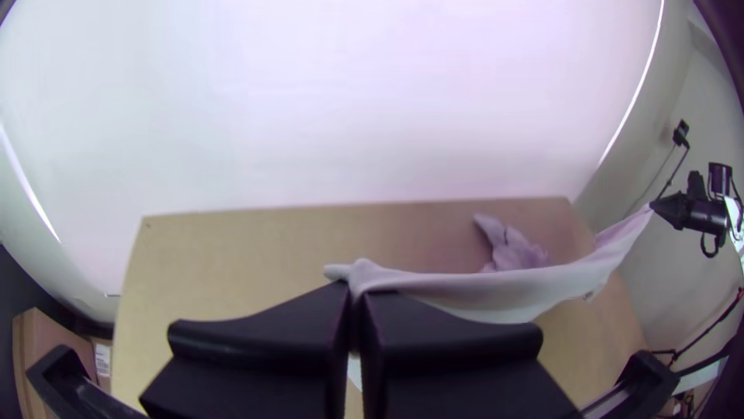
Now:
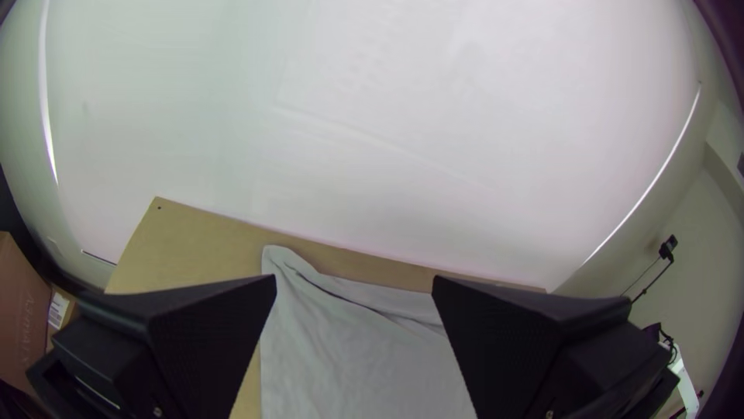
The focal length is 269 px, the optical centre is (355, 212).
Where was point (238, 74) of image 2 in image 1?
[170, 75]
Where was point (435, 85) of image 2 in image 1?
[365, 9]
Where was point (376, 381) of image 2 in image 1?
hidden
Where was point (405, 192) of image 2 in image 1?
[379, 128]
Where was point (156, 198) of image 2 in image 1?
[143, 218]
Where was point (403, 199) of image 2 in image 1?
[379, 136]
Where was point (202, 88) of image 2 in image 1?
[144, 101]
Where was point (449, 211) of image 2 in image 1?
[435, 135]
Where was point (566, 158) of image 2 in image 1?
[544, 50]
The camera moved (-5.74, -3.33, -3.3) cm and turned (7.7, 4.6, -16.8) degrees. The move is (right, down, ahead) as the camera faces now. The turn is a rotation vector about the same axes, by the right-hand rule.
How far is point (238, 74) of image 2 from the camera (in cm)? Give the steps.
Same point in image 1: (170, 75)
Lens distortion: too large to triangulate
Depth ≈ 31.8 cm
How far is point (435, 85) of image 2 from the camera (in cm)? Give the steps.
Same point in image 1: (365, 9)
Lens distortion: too large to triangulate
Depth ≈ 35.7 cm
